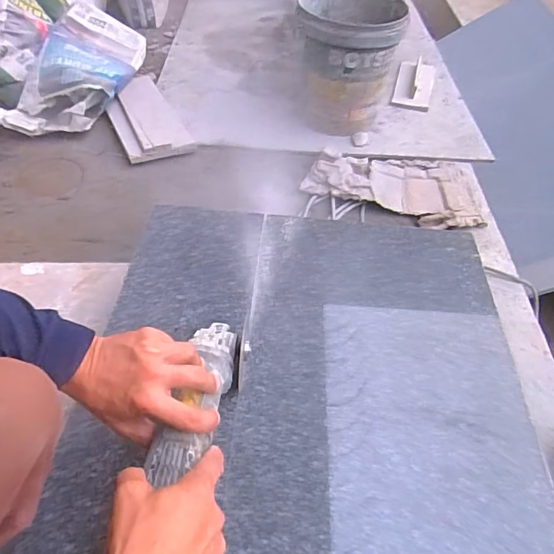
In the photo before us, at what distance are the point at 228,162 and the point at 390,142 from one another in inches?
19.64

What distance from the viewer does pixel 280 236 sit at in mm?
792

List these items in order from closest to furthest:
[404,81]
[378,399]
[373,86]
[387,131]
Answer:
[378,399] < [373,86] < [387,131] < [404,81]

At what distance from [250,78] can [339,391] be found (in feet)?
4.135

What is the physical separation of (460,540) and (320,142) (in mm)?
1077

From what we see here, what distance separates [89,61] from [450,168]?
1.110 metres

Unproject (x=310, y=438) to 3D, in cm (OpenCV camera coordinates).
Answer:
(4.1, 20.1, 55.2)

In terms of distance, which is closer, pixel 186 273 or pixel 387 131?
pixel 186 273

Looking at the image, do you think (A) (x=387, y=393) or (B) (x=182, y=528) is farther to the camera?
(A) (x=387, y=393)

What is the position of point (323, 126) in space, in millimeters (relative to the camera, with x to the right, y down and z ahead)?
(140, -453, 1334)

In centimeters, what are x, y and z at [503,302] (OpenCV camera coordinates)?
(49.3, 5.5, 97.0)

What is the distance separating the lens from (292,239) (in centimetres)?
78.8

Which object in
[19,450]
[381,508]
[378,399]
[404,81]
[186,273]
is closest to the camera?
[19,450]

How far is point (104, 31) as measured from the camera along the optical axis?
4.895ft

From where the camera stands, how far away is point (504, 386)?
24.35 inches

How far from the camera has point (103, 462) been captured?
521mm

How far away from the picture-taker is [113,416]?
0.432 m

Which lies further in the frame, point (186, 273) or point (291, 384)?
point (186, 273)

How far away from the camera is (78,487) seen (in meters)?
0.502

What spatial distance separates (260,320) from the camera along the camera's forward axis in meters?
0.667

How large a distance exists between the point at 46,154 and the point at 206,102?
0.523 metres

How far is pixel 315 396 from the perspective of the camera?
59.1 cm

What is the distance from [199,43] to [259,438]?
5.474 ft
